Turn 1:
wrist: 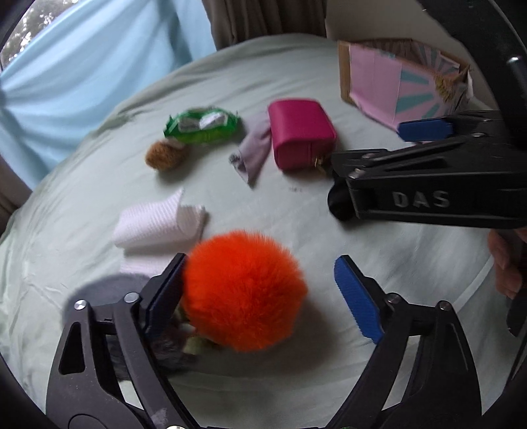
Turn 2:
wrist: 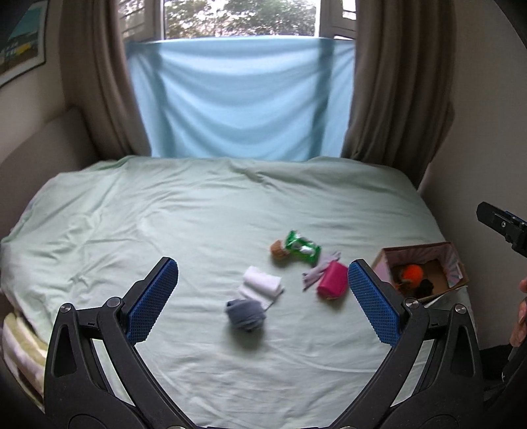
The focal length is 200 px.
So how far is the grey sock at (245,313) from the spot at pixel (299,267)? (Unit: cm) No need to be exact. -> My estimate is 20 cm.
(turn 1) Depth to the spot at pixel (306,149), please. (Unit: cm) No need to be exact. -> I'd say 18 cm.
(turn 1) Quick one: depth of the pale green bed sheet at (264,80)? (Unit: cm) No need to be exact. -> About 33 cm from the camera.
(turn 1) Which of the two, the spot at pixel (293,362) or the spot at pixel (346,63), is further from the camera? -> The spot at pixel (346,63) is the more distant one.
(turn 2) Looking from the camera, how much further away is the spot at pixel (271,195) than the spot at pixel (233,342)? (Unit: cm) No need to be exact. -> I'd say 34 cm.
